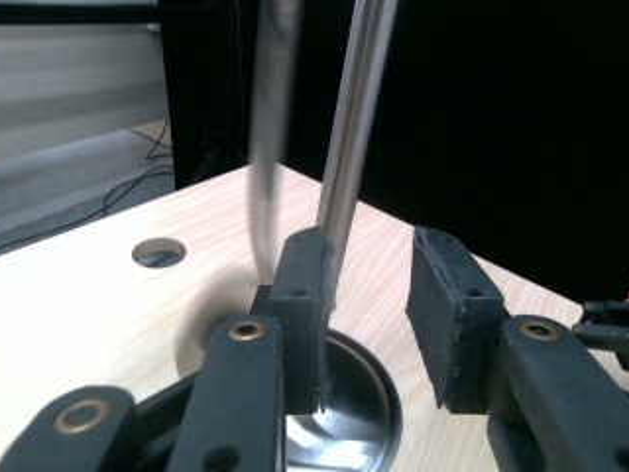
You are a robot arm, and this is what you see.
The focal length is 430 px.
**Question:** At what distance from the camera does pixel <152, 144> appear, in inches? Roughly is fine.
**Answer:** Approximately 83 in.

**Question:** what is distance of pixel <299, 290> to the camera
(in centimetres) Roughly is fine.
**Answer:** Approximately 8 cm.

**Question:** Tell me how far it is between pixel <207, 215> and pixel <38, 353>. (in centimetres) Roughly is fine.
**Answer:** Approximately 22 cm.

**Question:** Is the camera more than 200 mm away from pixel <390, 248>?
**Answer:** Yep.

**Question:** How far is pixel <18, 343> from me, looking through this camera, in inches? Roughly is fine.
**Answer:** Approximately 12 in.

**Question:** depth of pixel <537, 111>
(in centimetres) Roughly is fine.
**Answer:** Approximately 73 cm.

